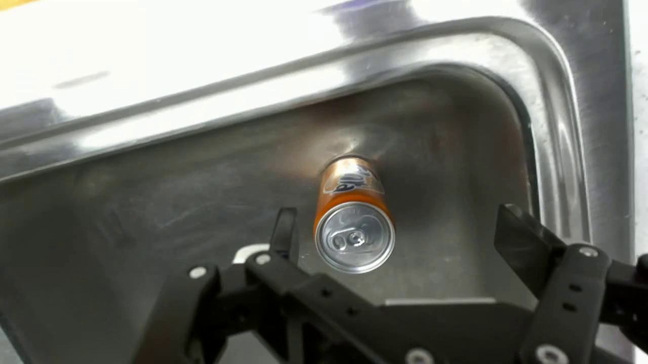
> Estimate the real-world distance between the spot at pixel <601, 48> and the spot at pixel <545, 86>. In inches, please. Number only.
1.2
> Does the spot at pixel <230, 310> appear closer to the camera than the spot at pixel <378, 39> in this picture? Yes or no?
yes
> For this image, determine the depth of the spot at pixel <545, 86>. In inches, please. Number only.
7.6
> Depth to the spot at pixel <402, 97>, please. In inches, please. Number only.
11.7
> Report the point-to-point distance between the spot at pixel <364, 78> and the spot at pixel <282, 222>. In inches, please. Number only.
3.6
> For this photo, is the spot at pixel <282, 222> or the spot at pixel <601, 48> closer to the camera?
spot at pixel <282, 222>
